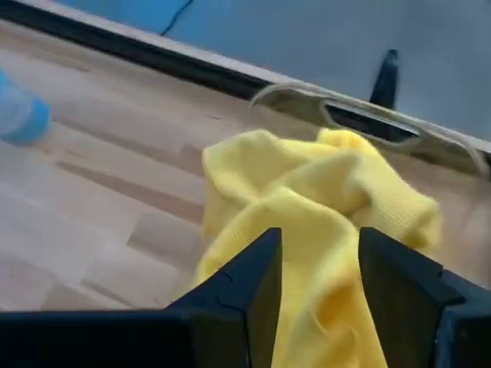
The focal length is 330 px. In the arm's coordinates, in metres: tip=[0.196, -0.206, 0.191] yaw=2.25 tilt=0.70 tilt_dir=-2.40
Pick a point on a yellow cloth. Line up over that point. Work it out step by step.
Yellow cloth: pixel (320, 188)
Going straight down, the gripper lands at: (316, 280)
Error right in the picture ≈ 0.000 m
Error up in the picture ≈ 0.043 m
Picture right, in the arm's axes = (cos(yaw), sin(yaw)) = (cos(2.25), sin(2.25)) = (-0.628, 0.778)
Picture up, in the arm's axes = (-sin(yaw), cos(yaw)) = (-0.778, -0.628)
Move = error right × picture right + error up × picture up = 0.000 × (-0.628, 0.778) + 0.043 × (-0.778, -0.628) = (-0.033, -0.027) m
Target = tip + move = (0.196, -0.206) + (-0.033, -0.027) = (0.163, -0.233) m
Distance to move = √((-0.033)² + (-0.027)²) = 0.043 m
Lined up before the move (within 0.02 m)? 0.043 ≥ 0.02, so no
